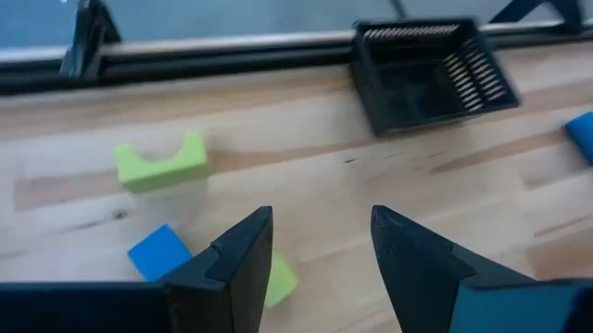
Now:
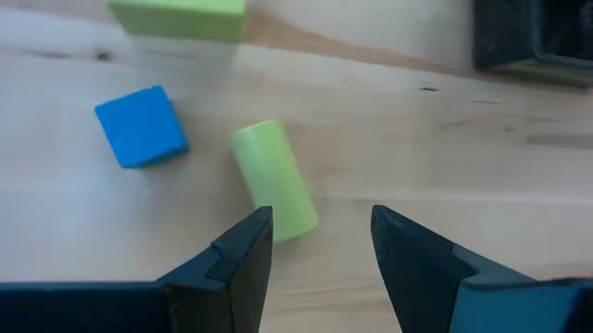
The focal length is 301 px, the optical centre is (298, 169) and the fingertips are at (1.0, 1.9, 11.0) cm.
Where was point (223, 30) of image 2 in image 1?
[195, 173]
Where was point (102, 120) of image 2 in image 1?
[134, 259]
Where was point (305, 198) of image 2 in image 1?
[285, 268]
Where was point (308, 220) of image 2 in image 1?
[290, 283]
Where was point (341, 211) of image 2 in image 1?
[315, 270]
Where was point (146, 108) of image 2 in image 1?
[161, 242]
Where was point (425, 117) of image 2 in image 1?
[354, 180]
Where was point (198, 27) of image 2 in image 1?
[179, 177]
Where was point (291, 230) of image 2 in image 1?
[278, 294]
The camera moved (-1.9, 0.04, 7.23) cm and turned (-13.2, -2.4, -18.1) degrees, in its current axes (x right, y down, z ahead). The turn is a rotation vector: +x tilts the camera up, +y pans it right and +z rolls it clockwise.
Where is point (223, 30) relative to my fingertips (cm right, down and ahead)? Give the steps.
In image 1: (195, 173)
Lens distortion: small
Without the rotation = (195, 173) rotated by (13.2, 2.4, 18.1) degrees = (220, 73)
Disparity in y = 73 - 30 = 43 px
Pixels from centre = 73 - 169 = -96 px
Depth = (focal length · move down - pixels from centre · move ahead) / disparity = (301 · 0.04 - (-96) · 7.23) / 43 = (12.04 - (-694.08)) / 43 = 706.12 / 43 = 16.4 cm
Right of the camera = (x - centre x) · depth / focal length = (223 - 298) · 16.4 / 301 = -4.1 cm
Down from the camera = (y - centre y) · depth / focal length = (30 - 169) · 16.4 / 301 = -7.6 cm
From the fingertips = (right, down, depth) - fingertips = (-4.1, -7.6, 16.4) - (1.0, 1.9, 11.0) = (-5.1, -9.5, 5.4) cm
Between the fingers? no
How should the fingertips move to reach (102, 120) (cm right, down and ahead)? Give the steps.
In image 1: (134, 259)
Lens distortion: small
Without the rotation = (134, 259) rotated by (13.2, 2.4, 18.1) degrees = (145, 137)
Disparity in x = 145 - 102 = 43 px
Pixels from centre = 145 - 298 = -153 px
Depth = (focal length · move right - pixels from centre · move ahead) / disparity = (301 · (-1.9) - (-153) · 7.23) / 43 = (-571.9 - (-1106.19)) / 43 = 534.29 / 43 = 12.4 cm
Right of the camera ≈ -8.2 cm
Down from the camera ≈ -2.0 cm
From the fingertips = (right, down, depth) - fingertips = (-8.2, -2.0, 12.4) - (1.0, 1.9, 11.0) = (-9.2, -3.9, 1.4) cm
Between the fingers? no
